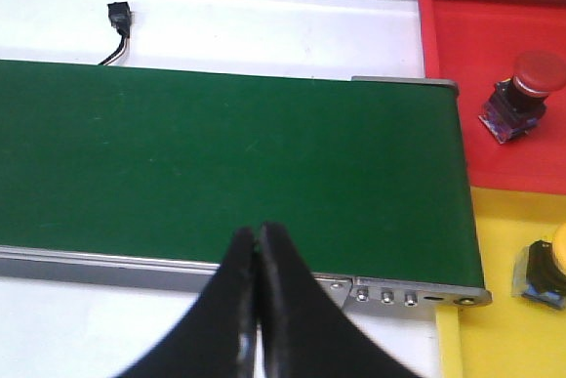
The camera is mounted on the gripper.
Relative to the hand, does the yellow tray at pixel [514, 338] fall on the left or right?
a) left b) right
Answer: b) right
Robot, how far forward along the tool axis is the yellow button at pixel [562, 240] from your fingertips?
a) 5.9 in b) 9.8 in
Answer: a) 5.9 in
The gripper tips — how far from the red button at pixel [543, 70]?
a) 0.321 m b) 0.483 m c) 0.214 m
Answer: a) 0.321 m
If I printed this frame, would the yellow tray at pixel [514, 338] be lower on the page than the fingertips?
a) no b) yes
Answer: b) yes
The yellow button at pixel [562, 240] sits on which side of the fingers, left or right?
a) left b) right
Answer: b) right
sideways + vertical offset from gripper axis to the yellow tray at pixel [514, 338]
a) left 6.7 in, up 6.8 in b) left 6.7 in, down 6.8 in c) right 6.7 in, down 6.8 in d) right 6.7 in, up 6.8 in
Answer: c) right 6.7 in, down 6.8 in
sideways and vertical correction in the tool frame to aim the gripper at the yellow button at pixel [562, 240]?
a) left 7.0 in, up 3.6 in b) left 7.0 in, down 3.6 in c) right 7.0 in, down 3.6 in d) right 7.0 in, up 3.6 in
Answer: c) right 7.0 in, down 3.6 in
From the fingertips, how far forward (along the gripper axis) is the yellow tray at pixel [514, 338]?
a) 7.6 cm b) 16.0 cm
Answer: b) 16.0 cm
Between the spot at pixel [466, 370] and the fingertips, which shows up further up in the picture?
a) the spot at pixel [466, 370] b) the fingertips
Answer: b) the fingertips
